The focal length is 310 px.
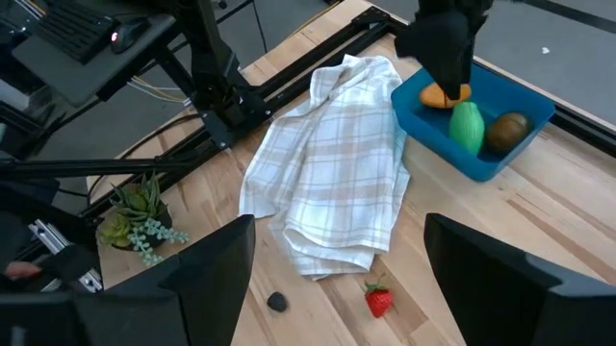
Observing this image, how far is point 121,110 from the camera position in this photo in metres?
2.437

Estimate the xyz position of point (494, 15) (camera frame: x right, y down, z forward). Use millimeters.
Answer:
(1072, -937, 1839)

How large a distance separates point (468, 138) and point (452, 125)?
1.25 inches

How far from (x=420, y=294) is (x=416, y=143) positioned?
0.756 ft

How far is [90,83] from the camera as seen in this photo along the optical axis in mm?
810

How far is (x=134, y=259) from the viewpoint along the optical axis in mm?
547

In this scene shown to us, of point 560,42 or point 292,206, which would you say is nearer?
point 292,206

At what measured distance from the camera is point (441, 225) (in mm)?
94

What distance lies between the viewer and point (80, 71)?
85.5 cm

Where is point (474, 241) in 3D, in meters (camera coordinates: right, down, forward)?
(0.042, 0.018, 0.080)

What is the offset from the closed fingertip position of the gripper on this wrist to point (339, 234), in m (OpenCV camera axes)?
(0.024, 0.068, 0.325)

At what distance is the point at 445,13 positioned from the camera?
1.014 feet

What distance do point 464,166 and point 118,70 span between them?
0.861m

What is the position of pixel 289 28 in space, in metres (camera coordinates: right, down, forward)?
(-0.185, -1.070, 2.296)

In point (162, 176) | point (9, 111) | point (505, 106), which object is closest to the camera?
point (505, 106)

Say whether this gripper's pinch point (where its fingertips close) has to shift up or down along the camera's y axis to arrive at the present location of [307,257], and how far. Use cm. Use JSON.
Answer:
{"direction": "down", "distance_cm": 9.7}

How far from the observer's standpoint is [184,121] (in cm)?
70.4

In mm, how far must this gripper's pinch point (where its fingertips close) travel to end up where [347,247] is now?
318

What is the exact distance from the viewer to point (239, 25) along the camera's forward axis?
255.7 centimetres

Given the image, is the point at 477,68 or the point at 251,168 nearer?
the point at 477,68

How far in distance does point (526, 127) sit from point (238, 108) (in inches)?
18.16

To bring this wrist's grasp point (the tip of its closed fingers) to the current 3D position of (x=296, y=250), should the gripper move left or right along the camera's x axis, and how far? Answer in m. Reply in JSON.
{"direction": "left", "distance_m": 0.034}

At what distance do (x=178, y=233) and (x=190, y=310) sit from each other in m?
0.503

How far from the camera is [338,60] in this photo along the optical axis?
25.03 inches

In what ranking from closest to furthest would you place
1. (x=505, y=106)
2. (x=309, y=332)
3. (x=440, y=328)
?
(x=440, y=328) < (x=309, y=332) < (x=505, y=106)

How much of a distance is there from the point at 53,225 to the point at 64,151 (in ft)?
7.914
